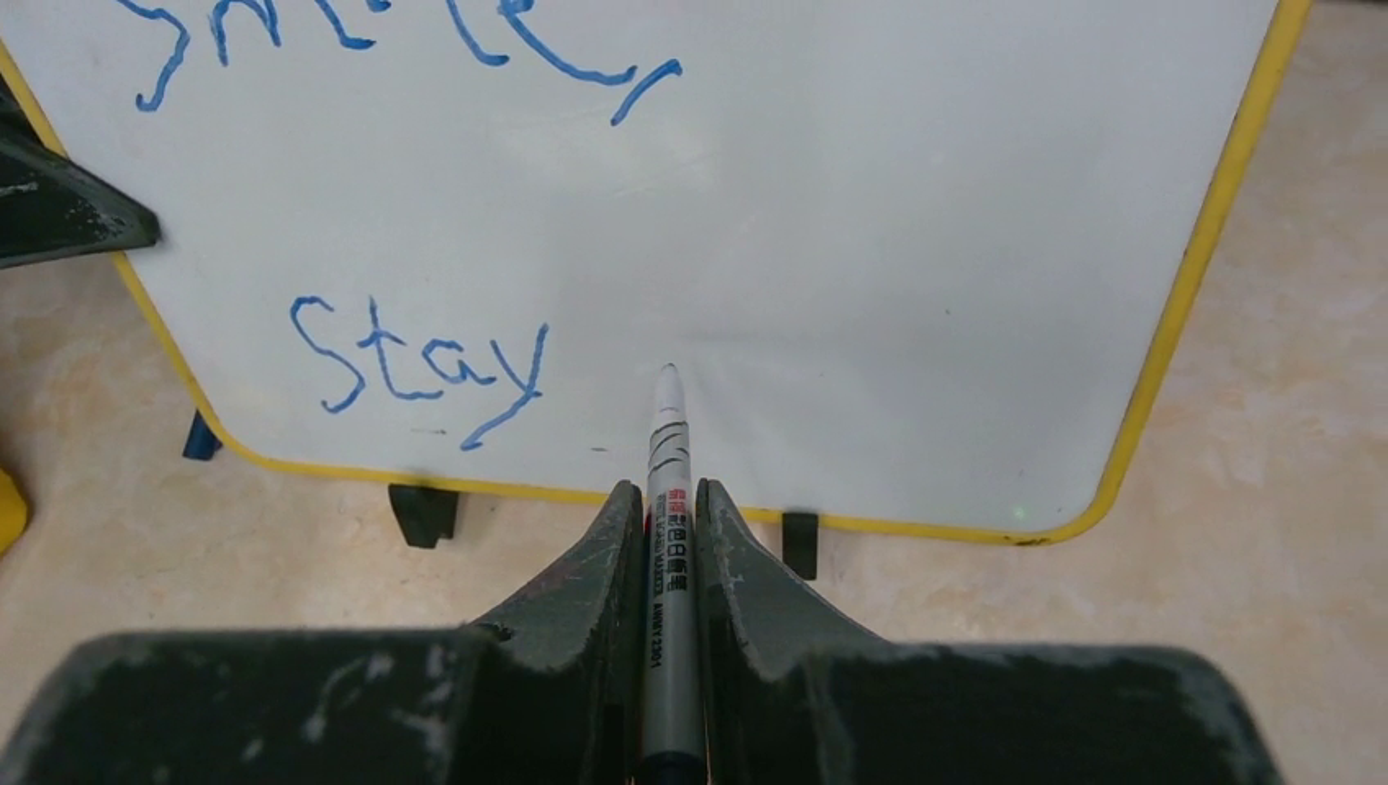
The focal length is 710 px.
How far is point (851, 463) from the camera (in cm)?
24.5
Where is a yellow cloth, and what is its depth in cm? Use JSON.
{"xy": [12, 502], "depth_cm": 33.2}
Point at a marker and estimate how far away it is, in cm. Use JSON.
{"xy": [671, 699], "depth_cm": 8.0}
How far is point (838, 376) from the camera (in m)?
0.226
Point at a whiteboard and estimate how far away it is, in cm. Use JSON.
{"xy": [840, 203], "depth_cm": 19.4}
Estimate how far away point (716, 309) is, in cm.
22.2
